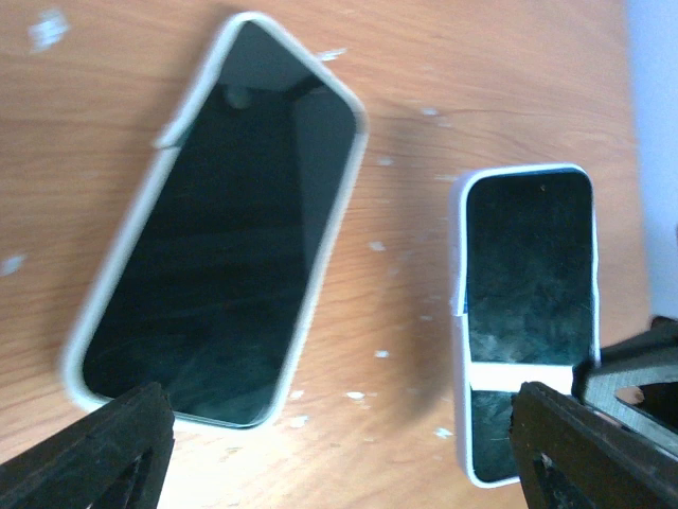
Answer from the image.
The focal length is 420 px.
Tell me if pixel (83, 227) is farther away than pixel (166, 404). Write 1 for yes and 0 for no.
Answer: 1
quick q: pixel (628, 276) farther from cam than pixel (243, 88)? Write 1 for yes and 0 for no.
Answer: 1
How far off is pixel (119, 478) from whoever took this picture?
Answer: 7.9 centimeters
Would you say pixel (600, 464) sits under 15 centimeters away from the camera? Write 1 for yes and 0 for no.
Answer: 1
